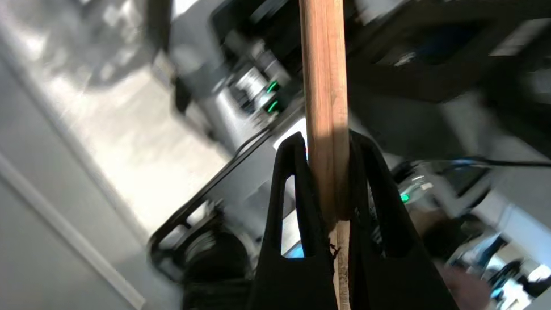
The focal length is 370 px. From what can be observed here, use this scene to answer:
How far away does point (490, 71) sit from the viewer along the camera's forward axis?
0.274 meters

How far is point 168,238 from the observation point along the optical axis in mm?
469

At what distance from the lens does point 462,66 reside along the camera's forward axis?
285mm

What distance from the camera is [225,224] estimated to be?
18.70 inches

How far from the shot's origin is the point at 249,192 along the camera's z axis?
1.556ft

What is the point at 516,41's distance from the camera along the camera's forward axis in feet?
0.907

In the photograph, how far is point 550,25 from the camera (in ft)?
0.903

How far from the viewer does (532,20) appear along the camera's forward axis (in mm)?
279
